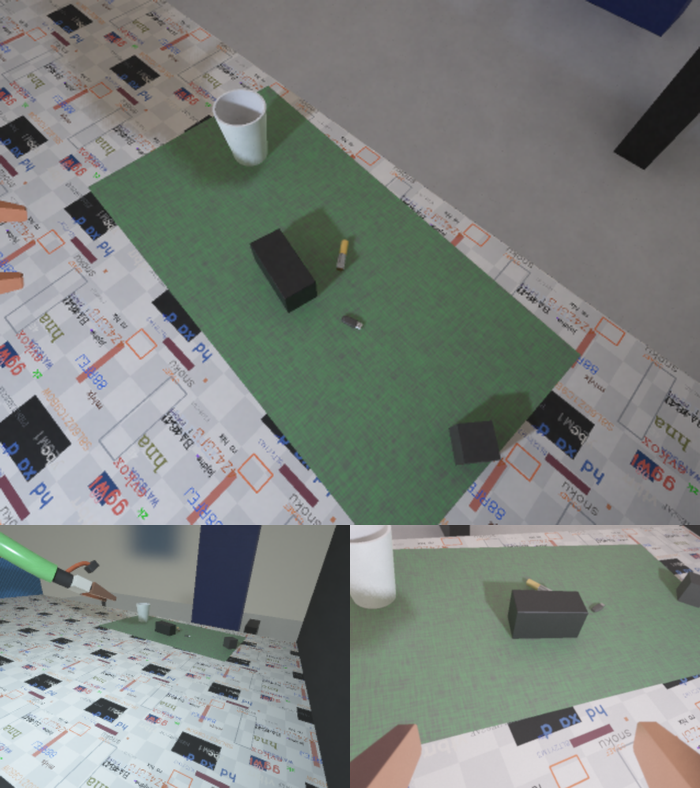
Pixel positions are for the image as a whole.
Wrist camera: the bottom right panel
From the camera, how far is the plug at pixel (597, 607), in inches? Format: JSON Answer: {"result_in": 17}
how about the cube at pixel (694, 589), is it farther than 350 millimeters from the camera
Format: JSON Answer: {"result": true}
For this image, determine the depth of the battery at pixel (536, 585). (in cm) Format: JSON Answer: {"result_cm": 42}
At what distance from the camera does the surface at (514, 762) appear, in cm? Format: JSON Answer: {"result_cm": 25}
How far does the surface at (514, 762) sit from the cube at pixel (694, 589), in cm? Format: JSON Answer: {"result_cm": 42}
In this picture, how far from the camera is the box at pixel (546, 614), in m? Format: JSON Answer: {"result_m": 0.33}
